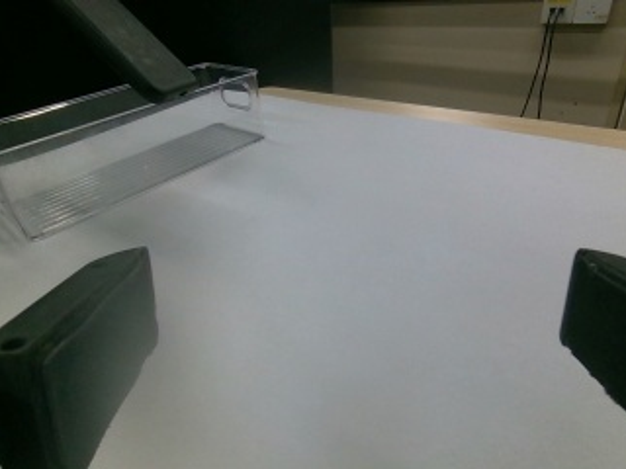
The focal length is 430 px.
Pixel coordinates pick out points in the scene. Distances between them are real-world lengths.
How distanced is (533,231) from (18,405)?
28.6cm

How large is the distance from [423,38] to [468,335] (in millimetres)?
1533

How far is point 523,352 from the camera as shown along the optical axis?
197 millimetres

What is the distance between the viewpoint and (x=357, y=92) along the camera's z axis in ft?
5.891

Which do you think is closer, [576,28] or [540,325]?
[540,325]

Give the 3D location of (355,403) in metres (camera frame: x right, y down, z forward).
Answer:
(0.018, 0.074, 0.186)

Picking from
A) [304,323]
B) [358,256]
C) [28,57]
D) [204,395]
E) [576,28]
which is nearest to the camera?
[204,395]

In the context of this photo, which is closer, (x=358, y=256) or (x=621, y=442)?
(x=621, y=442)

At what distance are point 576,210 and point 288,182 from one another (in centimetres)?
22.3

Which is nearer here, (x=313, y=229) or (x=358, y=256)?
(x=358, y=256)

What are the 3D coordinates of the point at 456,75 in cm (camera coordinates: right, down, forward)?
(51.1, -56.7, 149.9)

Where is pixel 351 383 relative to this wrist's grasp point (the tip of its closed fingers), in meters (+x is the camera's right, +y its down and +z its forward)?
(0.007, 0.062, 0.082)

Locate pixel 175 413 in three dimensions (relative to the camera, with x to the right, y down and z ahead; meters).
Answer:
(-0.062, 0.081, 0.193)

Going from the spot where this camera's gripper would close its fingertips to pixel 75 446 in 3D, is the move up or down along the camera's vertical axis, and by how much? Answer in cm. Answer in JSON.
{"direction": "down", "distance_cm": 2.5}

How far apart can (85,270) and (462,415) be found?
0.157 metres

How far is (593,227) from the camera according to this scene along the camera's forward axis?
27.1 cm

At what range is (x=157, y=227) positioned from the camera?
1.097 feet

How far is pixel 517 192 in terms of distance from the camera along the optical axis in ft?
1.040

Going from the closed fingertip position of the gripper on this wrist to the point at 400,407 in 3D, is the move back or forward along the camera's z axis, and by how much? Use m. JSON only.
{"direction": "forward", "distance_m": 0.069}

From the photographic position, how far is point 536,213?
0.956 feet

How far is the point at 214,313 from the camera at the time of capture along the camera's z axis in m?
0.245

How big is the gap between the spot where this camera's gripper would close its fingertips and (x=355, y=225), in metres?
0.195

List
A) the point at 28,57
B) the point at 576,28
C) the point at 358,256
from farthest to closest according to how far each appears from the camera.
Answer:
1. the point at 576,28
2. the point at 28,57
3. the point at 358,256

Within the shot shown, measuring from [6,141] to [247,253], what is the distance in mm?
254

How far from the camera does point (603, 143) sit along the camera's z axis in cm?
41.3

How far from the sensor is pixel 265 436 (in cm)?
17.8

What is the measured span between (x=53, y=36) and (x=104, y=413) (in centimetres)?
97.9
